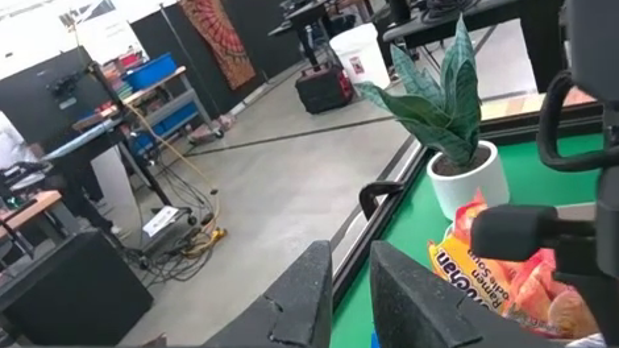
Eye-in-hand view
**Question:** Answer this for the image: the spot at pixel (161, 259) closer to the camera than the spot at pixel (203, 37)?
**Answer:** Yep.

**Question:** how far apart the spot at pixel (48, 315) and the spot at pixel (121, 284)
Answer in a sentence.
**Answer:** Between the spot at pixel (48, 315) and the spot at pixel (121, 284), the distance is 0.42 m.

**Question:** Kindly provide the distance between the spot at pixel (211, 181) and the spot at pixel (331, 153). Answer in a sentence.
**Answer:** A straight line from the spot at pixel (211, 181) to the spot at pixel (331, 153) would be 1.35 m long.

